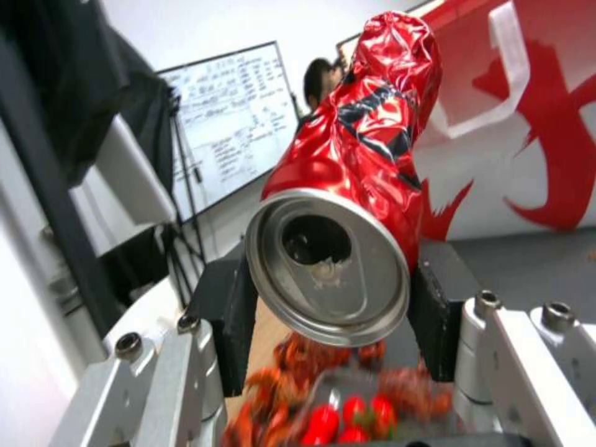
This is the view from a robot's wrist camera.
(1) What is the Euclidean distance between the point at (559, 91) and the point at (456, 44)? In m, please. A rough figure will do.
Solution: 0.14
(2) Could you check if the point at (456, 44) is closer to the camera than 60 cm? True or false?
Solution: True.
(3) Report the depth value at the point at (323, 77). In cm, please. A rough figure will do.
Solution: 182
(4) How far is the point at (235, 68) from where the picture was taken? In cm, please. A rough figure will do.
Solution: 268
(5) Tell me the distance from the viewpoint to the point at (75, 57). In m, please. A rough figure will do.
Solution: 0.66
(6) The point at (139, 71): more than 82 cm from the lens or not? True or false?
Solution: True.
